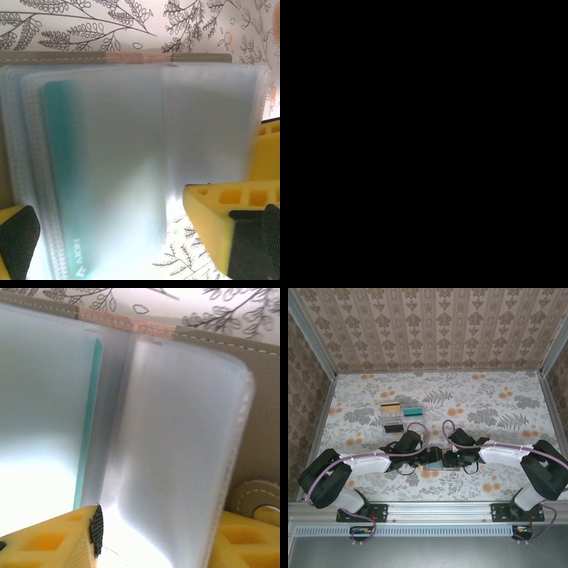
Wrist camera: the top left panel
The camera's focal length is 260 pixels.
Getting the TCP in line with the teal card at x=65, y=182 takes 35 millimeters left and 4 millimeters up.
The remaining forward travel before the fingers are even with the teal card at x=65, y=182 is 14 millimeters.
